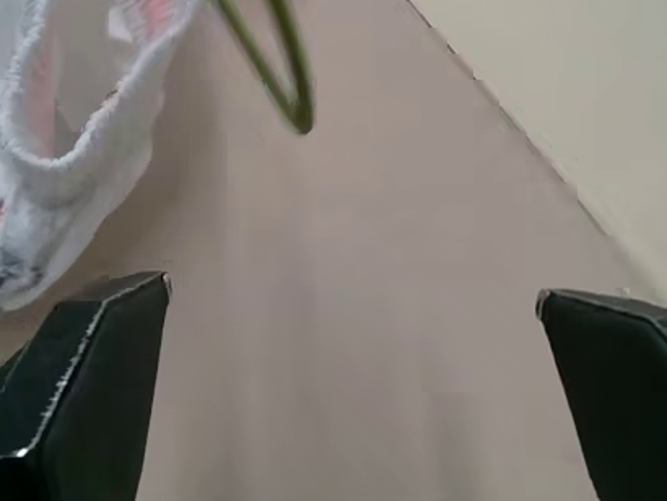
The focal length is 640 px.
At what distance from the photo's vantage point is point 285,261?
0.755ft

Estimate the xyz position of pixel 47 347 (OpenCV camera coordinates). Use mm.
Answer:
(-30, 10, 67)

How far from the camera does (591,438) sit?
0.09m

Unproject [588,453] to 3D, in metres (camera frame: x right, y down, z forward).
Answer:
(0.035, 0.028, 0.090)

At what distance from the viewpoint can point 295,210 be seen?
24.1 cm

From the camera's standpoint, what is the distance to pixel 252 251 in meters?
0.23

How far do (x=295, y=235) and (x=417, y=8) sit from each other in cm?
14.8

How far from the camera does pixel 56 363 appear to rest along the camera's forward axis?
64 mm

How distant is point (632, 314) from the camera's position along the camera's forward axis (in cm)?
7.9

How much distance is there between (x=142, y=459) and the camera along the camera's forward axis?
0.09 metres

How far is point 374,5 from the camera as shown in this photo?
0.31 metres

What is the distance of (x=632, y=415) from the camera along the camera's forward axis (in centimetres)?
7.8

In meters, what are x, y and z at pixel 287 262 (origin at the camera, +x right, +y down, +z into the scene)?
(-0.017, 0.005, 0.230)

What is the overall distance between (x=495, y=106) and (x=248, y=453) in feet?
0.62
